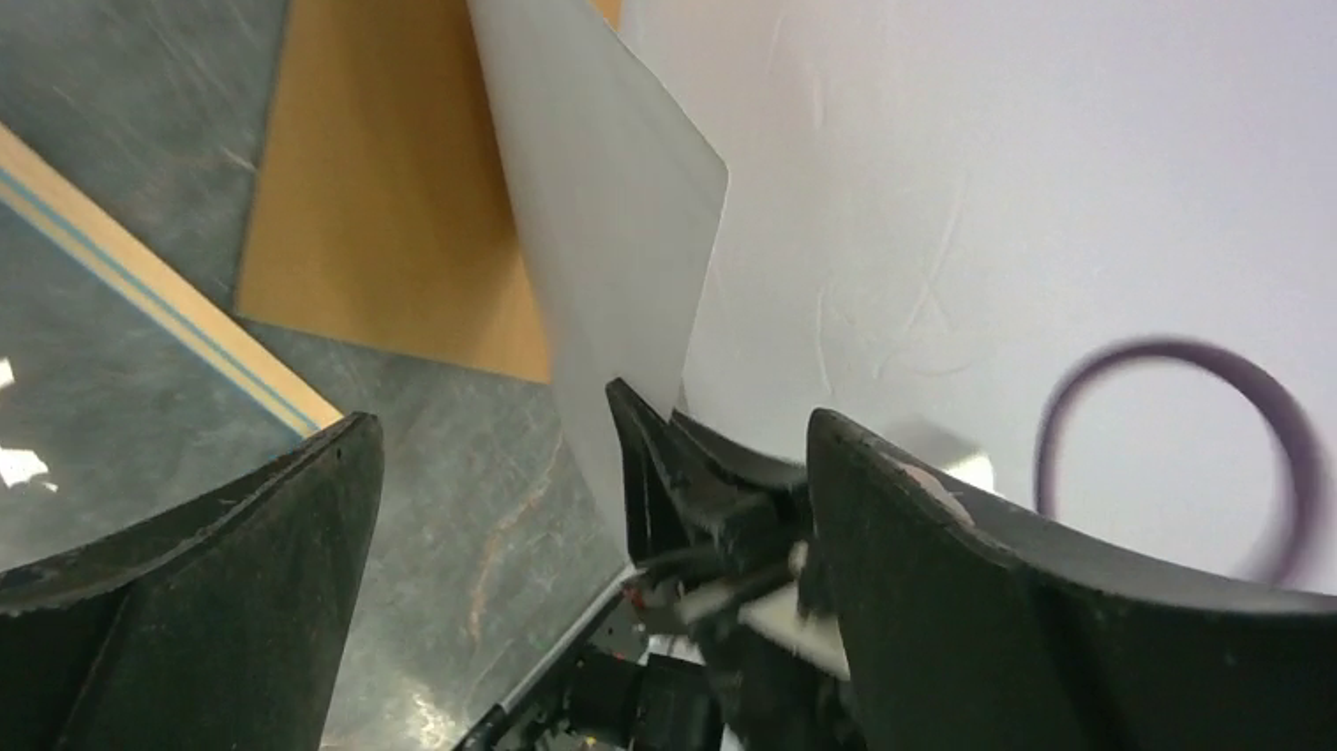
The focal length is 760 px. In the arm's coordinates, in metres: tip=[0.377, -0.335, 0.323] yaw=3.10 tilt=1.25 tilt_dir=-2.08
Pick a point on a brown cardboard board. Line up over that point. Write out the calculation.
Brown cardboard board: pixel (383, 256)
Where the gripper would land: (40, 432)
Gap right in the picture ~ 0.176 m
Gap up in the picture ~ 0.109 m
Picture right, in the arm's axes = (cos(yaw), sin(yaw)) = (cos(3.10), sin(3.10)) = (-0.999, 0.042)
Picture up, in the arm's axes = (-sin(yaw), cos(yaw)) = (-0.042, -0.999)
Move = gap right * picture right + gap up * picture up = 0.176 * (-0.999, 0.042) + 0.109 * (-0.042, -0.999) = (-0.180, -0.101) m
Goal = tip + move = (0.377, -0.335) + (-0.180, -0.101) = (0.197, -0.436) m
Length of the move = sqrt((-0.180)**2 + (-0.101)**2) = 0.206 m
Lined up before the move (within 0.02 m)? 0.206 >= 0.02, so no
